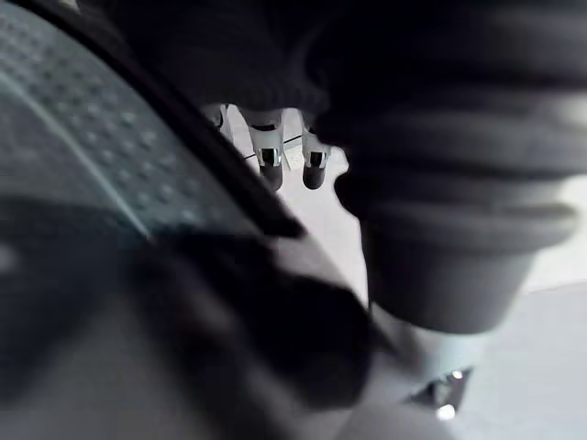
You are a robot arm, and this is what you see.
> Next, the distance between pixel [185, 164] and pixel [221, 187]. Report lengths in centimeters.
0.9 centimeters
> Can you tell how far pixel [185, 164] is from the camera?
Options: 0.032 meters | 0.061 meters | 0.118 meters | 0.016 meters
0.061 meters
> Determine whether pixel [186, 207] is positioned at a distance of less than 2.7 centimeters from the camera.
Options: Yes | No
No
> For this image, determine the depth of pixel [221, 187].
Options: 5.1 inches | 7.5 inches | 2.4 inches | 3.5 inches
2.4 inches
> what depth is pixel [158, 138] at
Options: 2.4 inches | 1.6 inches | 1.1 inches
2.4 inches
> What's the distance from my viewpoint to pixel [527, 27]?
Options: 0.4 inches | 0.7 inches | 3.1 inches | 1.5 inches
1.5 inches
